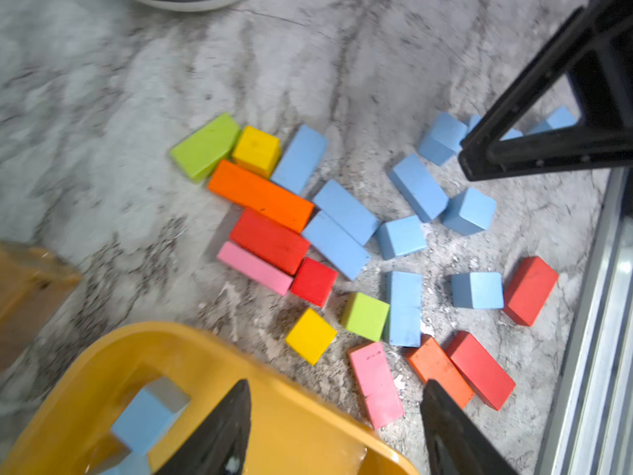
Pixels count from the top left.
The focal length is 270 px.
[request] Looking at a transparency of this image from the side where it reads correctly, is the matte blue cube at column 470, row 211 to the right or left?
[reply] Right.
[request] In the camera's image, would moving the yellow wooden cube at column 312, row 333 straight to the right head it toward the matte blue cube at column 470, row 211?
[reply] Yes.
